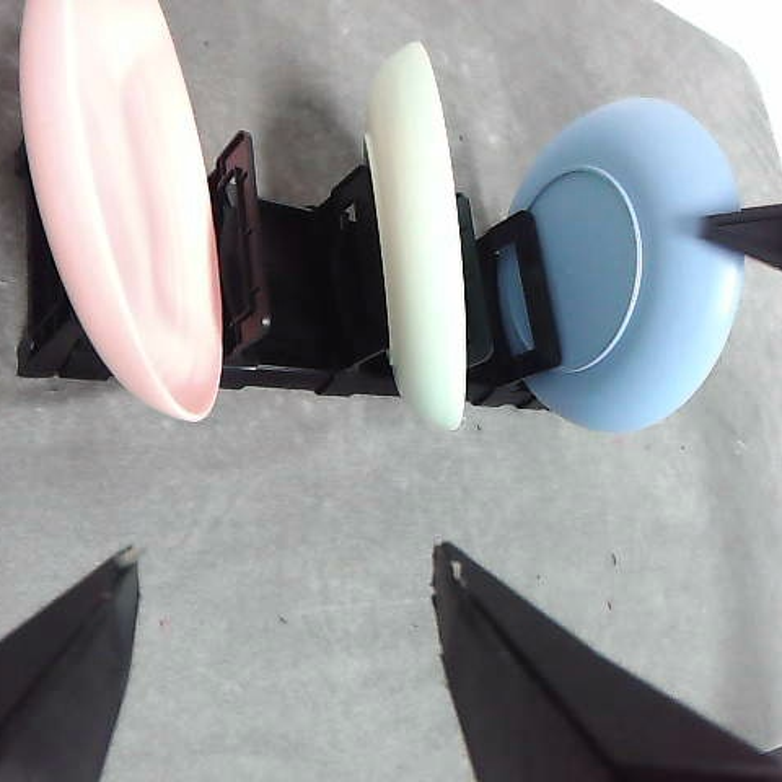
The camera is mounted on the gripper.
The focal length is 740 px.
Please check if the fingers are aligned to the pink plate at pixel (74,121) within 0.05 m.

no

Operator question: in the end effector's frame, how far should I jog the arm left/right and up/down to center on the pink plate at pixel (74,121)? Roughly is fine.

0.06 m left; 0.07 m up

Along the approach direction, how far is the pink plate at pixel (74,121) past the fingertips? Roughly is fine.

0.13 m

